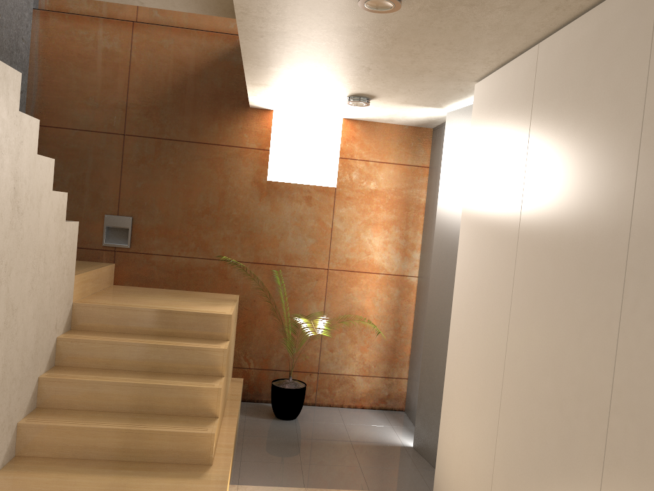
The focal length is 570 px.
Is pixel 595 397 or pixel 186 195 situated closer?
pixel 595 397

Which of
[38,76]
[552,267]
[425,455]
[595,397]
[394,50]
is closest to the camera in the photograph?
[595,397]

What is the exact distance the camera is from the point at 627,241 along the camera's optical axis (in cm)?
182

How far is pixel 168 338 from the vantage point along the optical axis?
3.77m

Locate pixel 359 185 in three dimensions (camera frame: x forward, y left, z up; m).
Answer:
(4.94, -0.29, 0.52)

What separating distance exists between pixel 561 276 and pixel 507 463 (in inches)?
35.8

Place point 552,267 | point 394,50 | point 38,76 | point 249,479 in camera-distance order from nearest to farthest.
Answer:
point 552,267 < point 394,50 < point 249,479 < point 38,76

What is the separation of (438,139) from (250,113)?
160 centimetres

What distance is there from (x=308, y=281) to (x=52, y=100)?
8.47 ft

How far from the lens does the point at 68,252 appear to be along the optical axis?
3600 mm

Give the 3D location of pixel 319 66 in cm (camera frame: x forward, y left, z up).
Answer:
(336, 5, 106)

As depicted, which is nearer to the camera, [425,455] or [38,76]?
[425,455]

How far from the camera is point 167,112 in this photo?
4.74 m

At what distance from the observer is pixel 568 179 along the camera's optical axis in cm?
221

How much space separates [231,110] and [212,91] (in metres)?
0.22

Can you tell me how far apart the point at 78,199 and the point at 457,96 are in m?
3.13

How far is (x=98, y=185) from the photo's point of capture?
4.71 m

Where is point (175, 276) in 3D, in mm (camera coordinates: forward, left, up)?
(4808, 1288, -263)

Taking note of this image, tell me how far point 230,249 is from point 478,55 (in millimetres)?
2727

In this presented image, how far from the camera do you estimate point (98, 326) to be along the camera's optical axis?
3.79m

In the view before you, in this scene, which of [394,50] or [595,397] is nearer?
[595,397]

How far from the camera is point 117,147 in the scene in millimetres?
4708

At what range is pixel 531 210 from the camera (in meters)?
2.50
